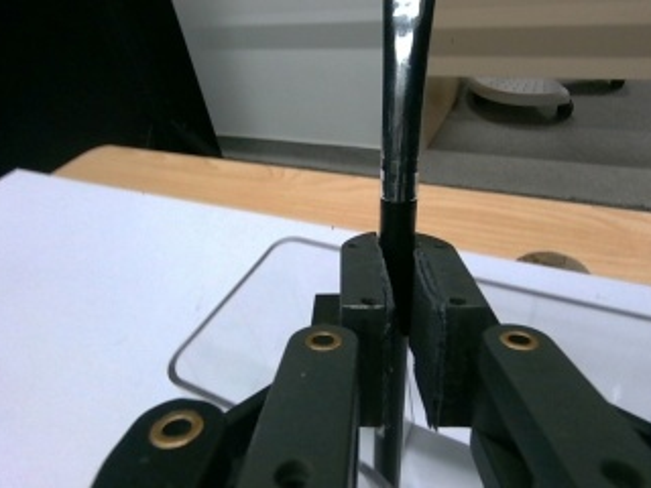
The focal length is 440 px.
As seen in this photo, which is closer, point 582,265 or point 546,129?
point 582,265

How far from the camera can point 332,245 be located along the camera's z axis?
307mm

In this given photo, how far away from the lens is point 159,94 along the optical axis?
137.9cm

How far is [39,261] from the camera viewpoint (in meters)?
0.359

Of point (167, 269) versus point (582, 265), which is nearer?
point (582, 265)

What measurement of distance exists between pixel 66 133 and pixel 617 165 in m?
1.620

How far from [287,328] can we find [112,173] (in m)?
0.349

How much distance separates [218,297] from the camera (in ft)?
0.943

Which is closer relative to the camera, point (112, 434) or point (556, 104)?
point (112, 434)

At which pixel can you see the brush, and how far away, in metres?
(397,216), 0.095 metres

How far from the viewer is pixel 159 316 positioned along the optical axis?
28.5 centimetres

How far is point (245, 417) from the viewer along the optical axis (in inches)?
2.59

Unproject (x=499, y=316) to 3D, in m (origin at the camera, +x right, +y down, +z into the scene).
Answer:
(0.094, 0.039, 0.232)

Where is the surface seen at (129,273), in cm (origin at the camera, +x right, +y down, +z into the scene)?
(-14.0, 2.1, 32.5)

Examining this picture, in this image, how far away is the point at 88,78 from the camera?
1.237 meters

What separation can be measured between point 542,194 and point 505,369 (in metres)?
1.399

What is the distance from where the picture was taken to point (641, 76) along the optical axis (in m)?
1.042

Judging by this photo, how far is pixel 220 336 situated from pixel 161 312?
51mm
